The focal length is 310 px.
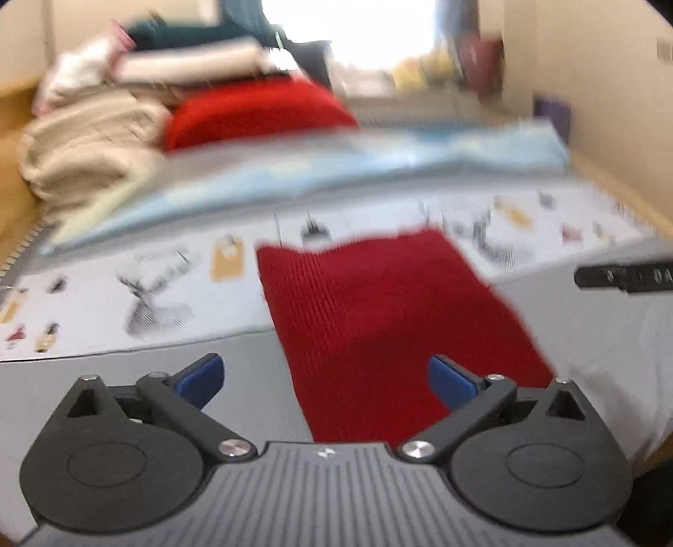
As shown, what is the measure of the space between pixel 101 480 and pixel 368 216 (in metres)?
0.653

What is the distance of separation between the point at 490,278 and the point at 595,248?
0.336m

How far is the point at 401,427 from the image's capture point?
243 millimetres

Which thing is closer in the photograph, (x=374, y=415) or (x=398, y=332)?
(x=374, y=415)

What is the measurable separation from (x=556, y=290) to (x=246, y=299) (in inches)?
20.33

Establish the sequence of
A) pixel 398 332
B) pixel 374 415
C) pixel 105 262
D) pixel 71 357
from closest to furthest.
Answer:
pixel 374 415, pixel 398 332, pixel 71 357, pixel 105 262

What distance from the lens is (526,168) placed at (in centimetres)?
84.5

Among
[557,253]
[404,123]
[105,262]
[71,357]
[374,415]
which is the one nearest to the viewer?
[374,415]

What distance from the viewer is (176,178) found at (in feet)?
2.569

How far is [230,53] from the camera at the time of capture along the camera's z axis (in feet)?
2.470

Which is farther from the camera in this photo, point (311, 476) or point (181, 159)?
point (181, 159)

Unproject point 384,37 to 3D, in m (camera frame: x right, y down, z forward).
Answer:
(0.403, -1.782, 1.747)

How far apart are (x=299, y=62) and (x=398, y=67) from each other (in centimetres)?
72.1

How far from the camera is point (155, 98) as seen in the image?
76.3 cm

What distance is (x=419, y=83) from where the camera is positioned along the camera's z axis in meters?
1.265

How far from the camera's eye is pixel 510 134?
35.90 inches

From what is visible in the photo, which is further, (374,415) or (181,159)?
(181,159)

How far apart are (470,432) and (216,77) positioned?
105.4 cm

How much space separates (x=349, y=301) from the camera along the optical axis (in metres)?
0.330

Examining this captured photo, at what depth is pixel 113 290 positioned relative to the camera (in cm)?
52.4

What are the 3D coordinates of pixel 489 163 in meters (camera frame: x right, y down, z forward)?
(0.498, -0.366, 0.832)

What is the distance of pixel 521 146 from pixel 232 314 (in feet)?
3.515

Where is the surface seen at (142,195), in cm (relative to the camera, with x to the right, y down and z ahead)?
(-52.6, -24.5, 75.3)
